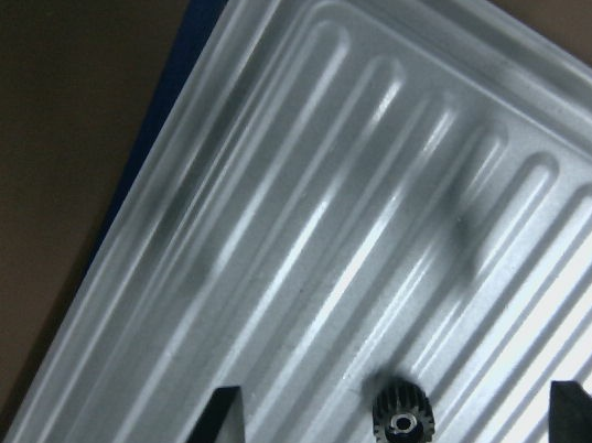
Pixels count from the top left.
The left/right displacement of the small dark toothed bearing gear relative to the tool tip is 5 millimetres to the right.
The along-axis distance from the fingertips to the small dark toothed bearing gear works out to 19 millimetres.
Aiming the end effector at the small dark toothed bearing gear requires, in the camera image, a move down.
